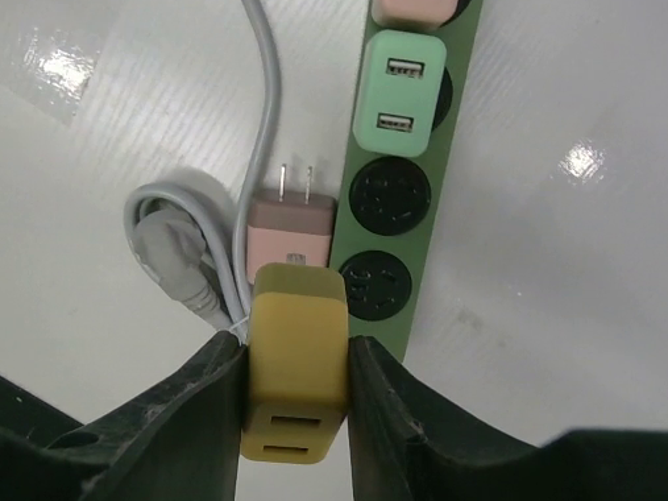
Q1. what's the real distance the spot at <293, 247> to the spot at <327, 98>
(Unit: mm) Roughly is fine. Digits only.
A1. 73

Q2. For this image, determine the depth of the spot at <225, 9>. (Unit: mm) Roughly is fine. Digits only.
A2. 240

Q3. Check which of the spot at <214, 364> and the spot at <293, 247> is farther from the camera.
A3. spot at <293, 247>

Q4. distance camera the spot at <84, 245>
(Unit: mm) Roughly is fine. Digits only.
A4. 281

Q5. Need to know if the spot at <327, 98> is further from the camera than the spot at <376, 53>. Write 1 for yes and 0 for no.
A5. 1

